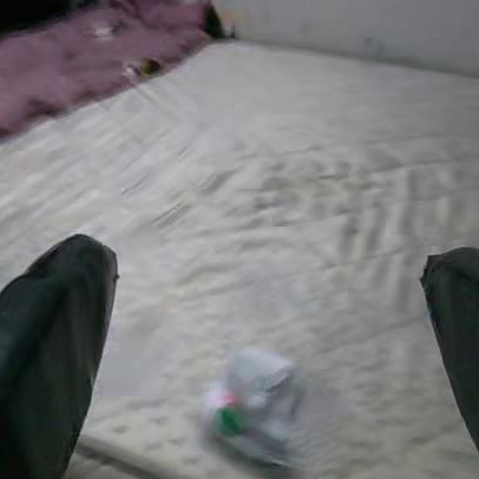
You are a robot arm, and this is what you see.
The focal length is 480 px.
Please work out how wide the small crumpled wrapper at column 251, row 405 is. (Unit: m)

0.066 m, roughly.

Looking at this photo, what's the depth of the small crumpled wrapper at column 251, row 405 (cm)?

Estimated at 34.9 cm.

